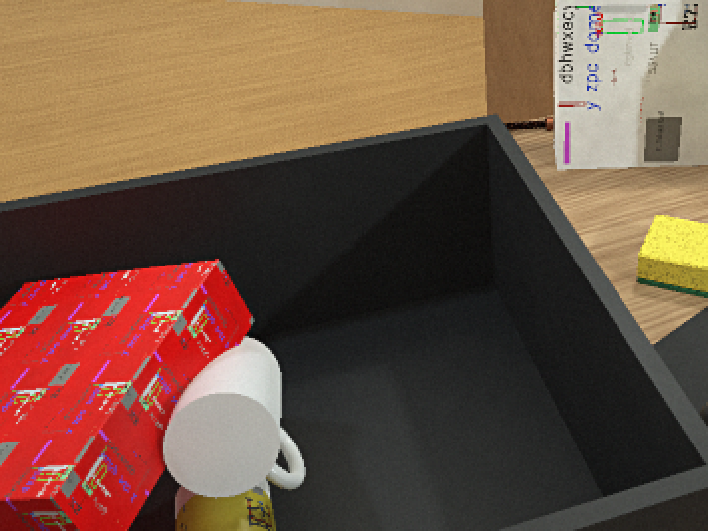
As far as I can tell, the sponge seen at <701, 259> is 82.3 centimetres from the camera.
Taking depth into account, the sponge seen at <701, 259> and point <321, 514> are 38.5 centimetres apart.
The estimated depth of point <273, 150> from the camera is 263.9 centimetres.
The Euclidean distance from point <631, 347> to point <225, 339> measures 27.3 centimetres.
